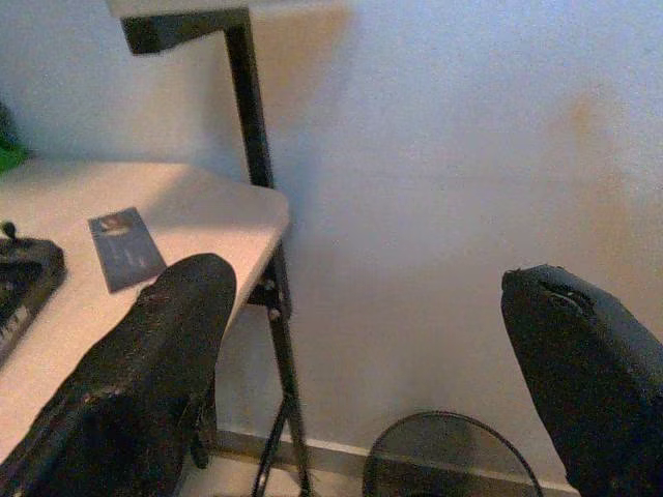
> Which of the surface at 136,216 or the surface at 468,209 is the shorter distance from the camera?
The surface at 136,216
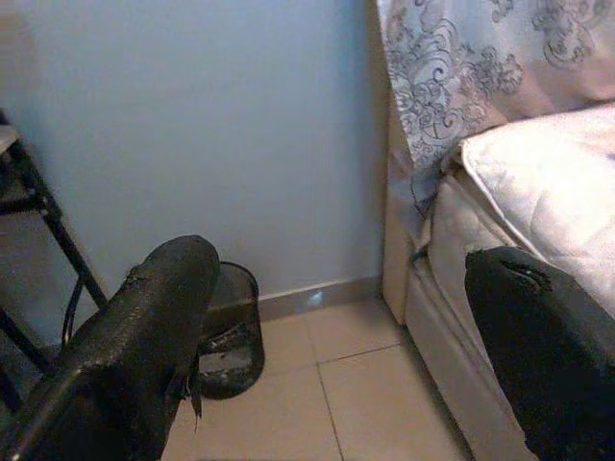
> Which of the surface at 382,226 or the surface at 419,208 is the shorter distance from the camera?
The surface at 419,208
